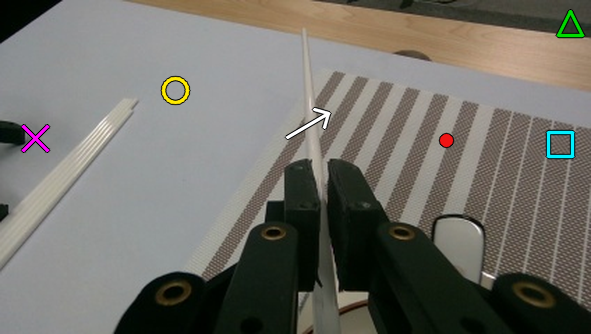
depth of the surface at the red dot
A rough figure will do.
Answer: 224 mm
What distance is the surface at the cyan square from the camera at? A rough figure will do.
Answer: 206 mm
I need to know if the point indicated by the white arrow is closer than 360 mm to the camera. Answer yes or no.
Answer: yes
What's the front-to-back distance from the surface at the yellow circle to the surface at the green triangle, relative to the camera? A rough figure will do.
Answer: 873 mm
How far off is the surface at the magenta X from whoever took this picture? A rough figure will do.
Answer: 312 mm
